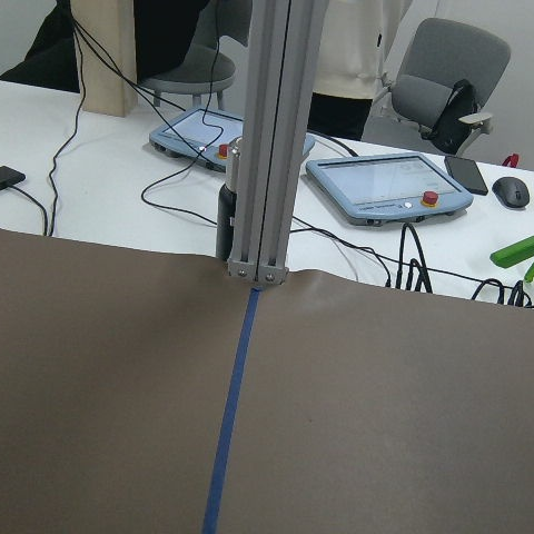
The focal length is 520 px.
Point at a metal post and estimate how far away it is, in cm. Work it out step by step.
Position in the image: (265, 146)
Endpoints: (242, 135), (302, 143)
Apparent size = √((302 − 242)² + (143 − 135)²) = 61 px
Real size ≈ 6.0 cm
Distance from the camera = focal length × real size / apparent size = 520 × 6.0 / 61 = 51.1 cm
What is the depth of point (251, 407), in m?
0.477
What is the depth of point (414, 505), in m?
0.430
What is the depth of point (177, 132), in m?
1.073
